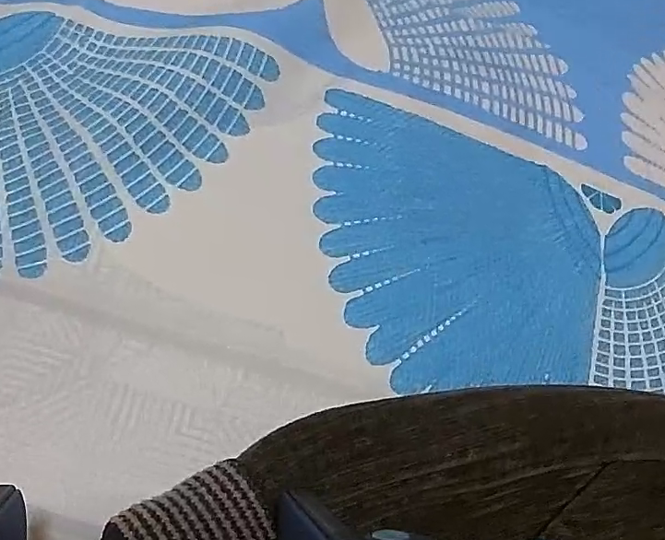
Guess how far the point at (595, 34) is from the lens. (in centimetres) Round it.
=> 37 centimetres
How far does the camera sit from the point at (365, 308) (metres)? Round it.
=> 0.25 metres
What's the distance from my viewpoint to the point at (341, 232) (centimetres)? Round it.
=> 26 centimetres
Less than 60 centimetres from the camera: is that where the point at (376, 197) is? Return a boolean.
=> true
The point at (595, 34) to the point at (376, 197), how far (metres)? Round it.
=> 0.20 metres
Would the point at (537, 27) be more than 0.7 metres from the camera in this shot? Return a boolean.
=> false
